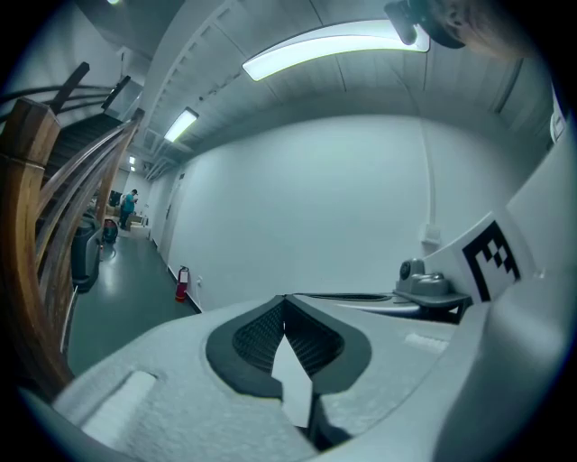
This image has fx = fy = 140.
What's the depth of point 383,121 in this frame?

Its depth is about 28 in.

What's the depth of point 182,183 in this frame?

Its depth is about 88 in.

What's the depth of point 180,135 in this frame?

Its depth is about 79 in.

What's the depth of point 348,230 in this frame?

Its depth is about 29 in.

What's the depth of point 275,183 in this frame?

Its depth is about 42 in.

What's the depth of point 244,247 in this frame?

Its depth is about 43 in.

